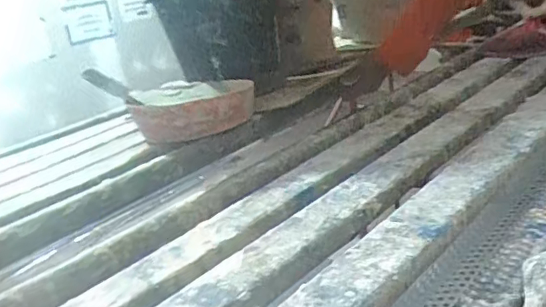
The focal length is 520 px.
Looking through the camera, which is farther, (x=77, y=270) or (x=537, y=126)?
(x=537, y=126)

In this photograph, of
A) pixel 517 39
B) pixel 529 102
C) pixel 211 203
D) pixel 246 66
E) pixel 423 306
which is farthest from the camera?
pixel 517 39

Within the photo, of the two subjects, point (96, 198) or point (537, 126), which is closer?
point (96, 198)

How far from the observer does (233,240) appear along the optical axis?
58.0 centimetres

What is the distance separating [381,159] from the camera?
0.723m

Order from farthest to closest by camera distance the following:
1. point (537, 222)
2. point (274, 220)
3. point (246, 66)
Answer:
point (246, 66), point (274, 220), point (537, 222)

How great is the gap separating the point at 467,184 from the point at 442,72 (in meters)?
0.540

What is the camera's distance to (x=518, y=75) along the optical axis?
1.044 metres

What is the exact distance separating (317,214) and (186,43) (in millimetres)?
530

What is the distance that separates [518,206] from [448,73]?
0.607m

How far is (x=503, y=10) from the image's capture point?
5.372 ft

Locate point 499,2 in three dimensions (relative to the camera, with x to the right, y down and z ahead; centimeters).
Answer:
(69.2, -46.2, 159.7)

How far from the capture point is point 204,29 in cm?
95.8

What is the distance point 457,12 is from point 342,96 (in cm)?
87.5

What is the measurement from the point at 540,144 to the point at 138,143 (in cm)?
59.7

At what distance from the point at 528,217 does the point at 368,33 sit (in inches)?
41.15

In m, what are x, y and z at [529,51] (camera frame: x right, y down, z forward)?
(0.567, -0.225, 1.152)

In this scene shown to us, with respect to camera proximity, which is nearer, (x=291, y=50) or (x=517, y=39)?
(x=291, y=50)

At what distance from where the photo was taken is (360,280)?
472 millimetres

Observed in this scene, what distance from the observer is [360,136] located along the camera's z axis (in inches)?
32.06

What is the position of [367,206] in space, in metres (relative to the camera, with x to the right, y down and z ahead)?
(0.110, 0.061, 0.606)

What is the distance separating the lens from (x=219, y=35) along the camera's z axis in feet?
3.173

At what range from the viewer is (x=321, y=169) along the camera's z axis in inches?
28.44
